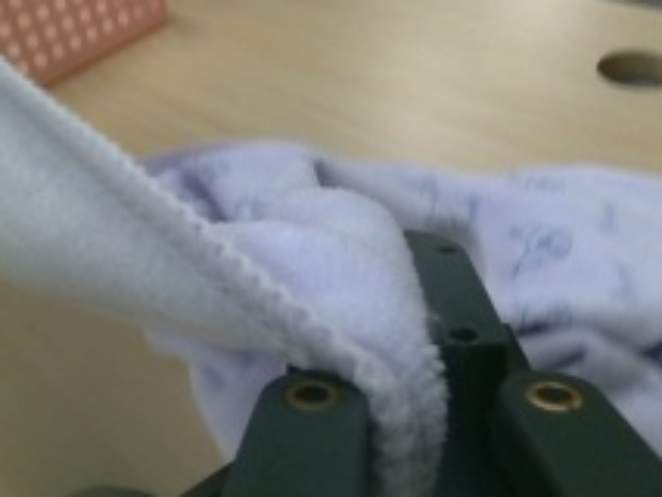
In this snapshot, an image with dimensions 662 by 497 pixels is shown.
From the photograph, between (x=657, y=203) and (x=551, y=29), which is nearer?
(x=657, y=203)

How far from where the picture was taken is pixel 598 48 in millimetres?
454

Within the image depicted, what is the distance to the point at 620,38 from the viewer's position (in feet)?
1.51

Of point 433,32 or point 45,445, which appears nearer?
point 45,445

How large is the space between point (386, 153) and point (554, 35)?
17.2cm

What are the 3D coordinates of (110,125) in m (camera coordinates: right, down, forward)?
(-0.150, -0.084, 0.459)

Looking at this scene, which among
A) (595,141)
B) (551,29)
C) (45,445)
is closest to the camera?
(45,445)

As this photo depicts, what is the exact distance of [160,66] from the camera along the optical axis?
20.11 inches

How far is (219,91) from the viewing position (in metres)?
0.47

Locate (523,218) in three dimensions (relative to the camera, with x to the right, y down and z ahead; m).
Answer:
(0.083, -0.013, 0.291)

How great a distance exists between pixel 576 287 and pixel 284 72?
29.6 cm

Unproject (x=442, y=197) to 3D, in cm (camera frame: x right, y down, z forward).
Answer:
(5.2, -2.4, 31.5)

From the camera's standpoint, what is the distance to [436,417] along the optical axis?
7.9 centimetres

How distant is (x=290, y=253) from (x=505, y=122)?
13.37 inches

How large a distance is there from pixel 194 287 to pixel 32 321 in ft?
0.91

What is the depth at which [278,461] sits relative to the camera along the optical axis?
0.06 metres

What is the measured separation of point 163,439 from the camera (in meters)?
0.28

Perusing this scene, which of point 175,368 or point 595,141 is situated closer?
point 175,368

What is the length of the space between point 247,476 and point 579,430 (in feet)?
0.10

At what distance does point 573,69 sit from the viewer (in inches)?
17.31

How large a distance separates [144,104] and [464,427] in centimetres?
43.7

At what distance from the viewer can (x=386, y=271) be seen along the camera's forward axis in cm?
9.2

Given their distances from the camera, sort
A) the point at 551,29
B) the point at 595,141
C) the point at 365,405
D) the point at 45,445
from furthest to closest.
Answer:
the point at 551,29
the point at 595,141
the point at 45,445
the point at 365,405
